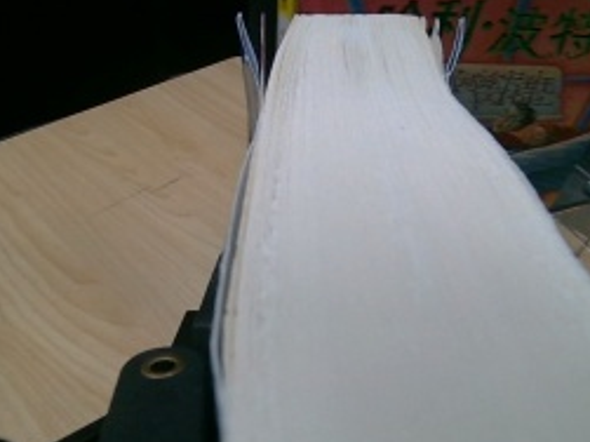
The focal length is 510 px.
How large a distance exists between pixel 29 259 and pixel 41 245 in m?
0.016

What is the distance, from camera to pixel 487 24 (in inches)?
9.42

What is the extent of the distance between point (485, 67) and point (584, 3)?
49 mm

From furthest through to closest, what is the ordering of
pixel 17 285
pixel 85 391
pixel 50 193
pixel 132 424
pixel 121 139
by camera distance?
pixel 121 139, pixel 50 193, pixel 17 285, pixel 85 391, pixel 132 424

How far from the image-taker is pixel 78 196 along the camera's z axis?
44.7cm

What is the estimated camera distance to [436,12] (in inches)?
9.19

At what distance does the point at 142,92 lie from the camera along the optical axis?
0.583 meters

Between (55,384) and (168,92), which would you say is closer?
(55,384)

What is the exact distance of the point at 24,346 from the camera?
0.334 metres

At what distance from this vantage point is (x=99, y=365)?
12.90 inches

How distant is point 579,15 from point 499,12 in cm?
4.0

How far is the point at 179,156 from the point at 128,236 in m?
0.114

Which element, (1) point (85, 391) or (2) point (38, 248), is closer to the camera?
(1) point (85, 391)

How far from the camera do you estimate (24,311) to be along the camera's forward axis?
35.5 cm

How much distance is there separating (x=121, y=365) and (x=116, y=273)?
82mm

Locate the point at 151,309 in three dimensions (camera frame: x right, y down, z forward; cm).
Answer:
(-10.2, 6.3, 36.4)

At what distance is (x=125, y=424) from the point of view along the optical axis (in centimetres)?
6.0

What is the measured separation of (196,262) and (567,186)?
0.266m

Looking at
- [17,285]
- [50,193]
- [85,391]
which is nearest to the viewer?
[85,391]

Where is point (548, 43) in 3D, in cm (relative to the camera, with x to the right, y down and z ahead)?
(12.3, -8.6, 24.9)

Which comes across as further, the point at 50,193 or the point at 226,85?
the point at 226,85

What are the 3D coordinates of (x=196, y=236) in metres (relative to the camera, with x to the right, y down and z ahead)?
(-0.081, 0.013, 0.421)

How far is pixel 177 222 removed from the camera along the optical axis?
1.413 ft
